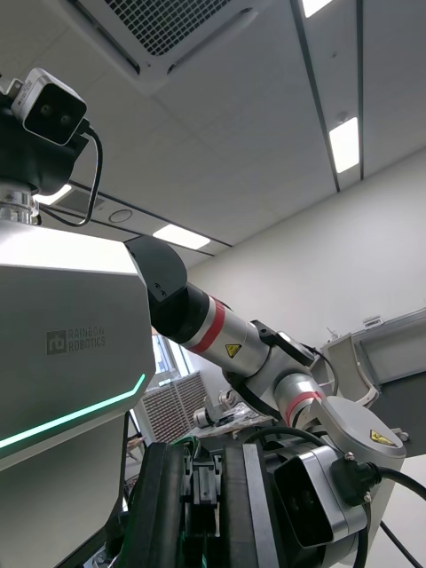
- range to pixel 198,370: 5.24 m
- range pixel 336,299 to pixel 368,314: 0.46 m
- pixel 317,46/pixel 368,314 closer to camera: Pixel 317,46
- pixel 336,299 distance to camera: 4.80 m
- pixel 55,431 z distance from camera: 0.24 m
